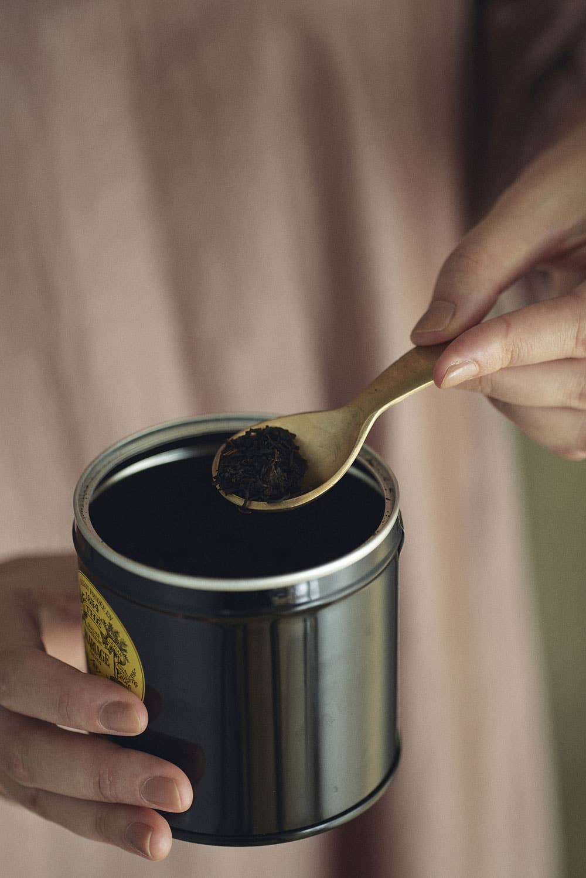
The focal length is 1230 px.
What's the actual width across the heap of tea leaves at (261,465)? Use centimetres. Around 2.4 cm.
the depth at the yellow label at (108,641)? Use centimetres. Around 29.7 cm.
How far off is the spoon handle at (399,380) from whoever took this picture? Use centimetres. Around 33.3 cm.
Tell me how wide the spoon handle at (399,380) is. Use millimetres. Around 10 mm.
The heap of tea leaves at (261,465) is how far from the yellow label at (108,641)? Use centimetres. Around 6.0 cm.
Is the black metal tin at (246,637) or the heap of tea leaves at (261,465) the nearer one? The black metal tin.
